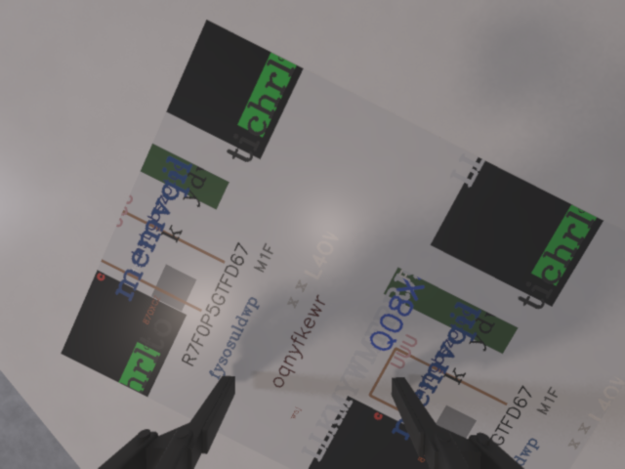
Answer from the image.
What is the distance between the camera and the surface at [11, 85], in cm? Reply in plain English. 15.6 centimetres, roughly.
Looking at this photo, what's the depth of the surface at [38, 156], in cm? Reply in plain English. About 15.9 centimetres.
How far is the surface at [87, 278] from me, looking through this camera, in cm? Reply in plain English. Roughly 16.3 centimetres from the viewpoint.
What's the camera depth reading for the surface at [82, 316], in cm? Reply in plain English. 16.5 centimetres from the camera.
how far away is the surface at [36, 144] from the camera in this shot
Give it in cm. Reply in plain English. Maybe 15.8 centimetres.
